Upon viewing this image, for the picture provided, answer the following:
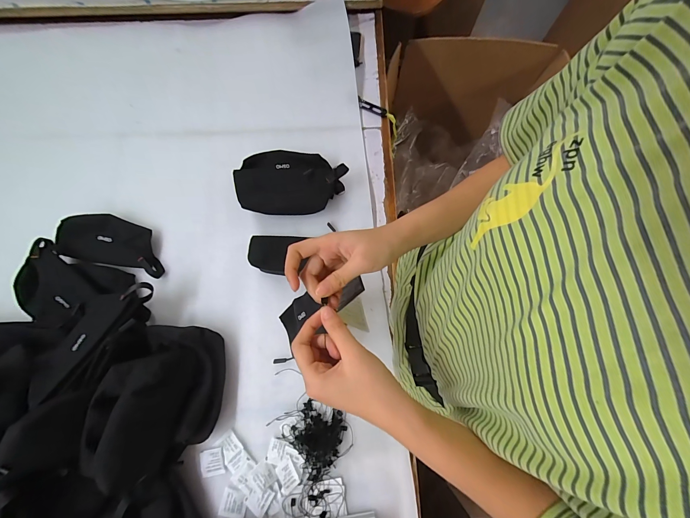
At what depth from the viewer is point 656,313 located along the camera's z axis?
0.155 m

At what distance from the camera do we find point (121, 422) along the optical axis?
1.257ft

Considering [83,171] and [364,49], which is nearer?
[83,171]

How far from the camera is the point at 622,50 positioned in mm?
201

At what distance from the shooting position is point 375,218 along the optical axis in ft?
1.982

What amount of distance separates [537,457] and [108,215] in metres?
0.752

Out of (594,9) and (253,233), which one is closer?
(253,233)

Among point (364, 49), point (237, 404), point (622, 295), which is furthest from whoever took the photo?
point (364, 49)

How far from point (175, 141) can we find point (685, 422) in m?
0.810

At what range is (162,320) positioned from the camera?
561 millimetres

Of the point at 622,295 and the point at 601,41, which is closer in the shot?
the point at 622,295

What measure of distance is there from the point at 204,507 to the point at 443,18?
6.007 feet

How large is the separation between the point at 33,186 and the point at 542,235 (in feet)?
2.952

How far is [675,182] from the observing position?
6.15 inches

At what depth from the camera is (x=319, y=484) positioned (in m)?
0.485

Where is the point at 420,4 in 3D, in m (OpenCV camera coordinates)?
(0.248, -0.839, 0.973)

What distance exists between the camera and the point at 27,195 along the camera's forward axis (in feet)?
2.011

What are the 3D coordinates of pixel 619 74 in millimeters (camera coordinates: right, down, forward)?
(180, -121, 193)

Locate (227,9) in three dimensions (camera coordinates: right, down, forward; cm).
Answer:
(-27.9, -59.3, 69.9)

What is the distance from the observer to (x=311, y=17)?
704mm

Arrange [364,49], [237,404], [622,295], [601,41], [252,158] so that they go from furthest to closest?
[364,49] > [252,158] > [237,404] > [601,41] > [622,295]

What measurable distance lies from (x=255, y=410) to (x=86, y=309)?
1.121ft

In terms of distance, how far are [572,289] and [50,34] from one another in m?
1.155
